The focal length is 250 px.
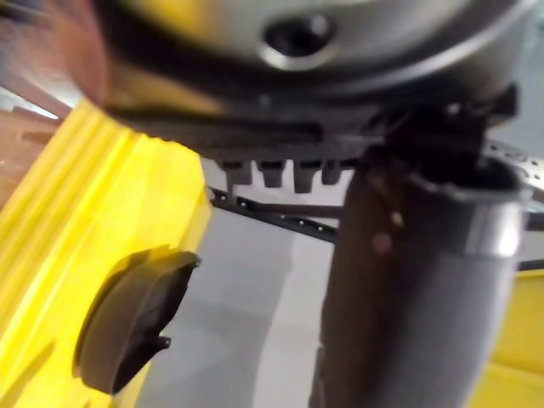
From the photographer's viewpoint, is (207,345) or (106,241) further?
(207,345)

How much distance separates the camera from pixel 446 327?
0.163ft

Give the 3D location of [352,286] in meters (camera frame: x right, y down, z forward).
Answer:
(0.017, 0.016, 0.063)

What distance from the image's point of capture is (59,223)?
0.177 metres

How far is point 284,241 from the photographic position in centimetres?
71.4

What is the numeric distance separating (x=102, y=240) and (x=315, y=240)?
57.1cm

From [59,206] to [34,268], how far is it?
0.044 meters

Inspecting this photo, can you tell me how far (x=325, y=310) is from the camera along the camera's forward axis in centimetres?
7.6

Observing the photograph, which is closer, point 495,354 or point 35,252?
point 35,252

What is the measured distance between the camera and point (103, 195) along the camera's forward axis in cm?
20.4

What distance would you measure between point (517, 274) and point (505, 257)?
589 millimetres

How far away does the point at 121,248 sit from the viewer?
0.861 ft

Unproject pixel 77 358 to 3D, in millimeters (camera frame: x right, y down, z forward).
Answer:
(-196, 130, 243)

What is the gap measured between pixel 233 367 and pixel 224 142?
668mm

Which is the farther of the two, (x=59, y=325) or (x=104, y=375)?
(x=104, y=375)

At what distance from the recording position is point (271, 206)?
2.199ft

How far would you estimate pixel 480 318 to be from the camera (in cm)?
4.8

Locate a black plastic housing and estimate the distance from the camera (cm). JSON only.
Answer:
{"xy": [132, 319], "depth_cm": 25.2}
